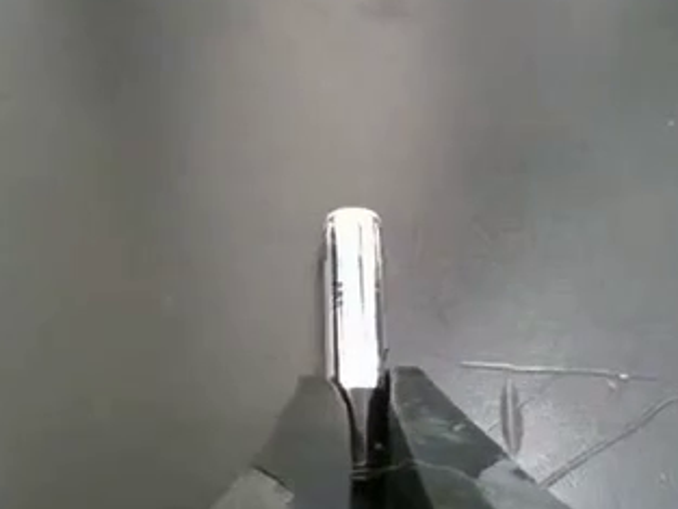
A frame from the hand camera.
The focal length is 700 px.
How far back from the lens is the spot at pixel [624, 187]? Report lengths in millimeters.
Somewhere near 116 millimeters.
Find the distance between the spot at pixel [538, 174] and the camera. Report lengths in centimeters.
Depth: 11.5 centimeters.
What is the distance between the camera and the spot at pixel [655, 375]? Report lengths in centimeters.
The spot at pixel [655, 375] sits about 10.3 centimeters away.
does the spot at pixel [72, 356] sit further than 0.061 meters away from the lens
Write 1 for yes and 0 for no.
1
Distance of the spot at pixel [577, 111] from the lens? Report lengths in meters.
Approximately 0.121 meters.
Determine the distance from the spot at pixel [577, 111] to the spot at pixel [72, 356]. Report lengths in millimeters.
Best guess: 89 millimeters.
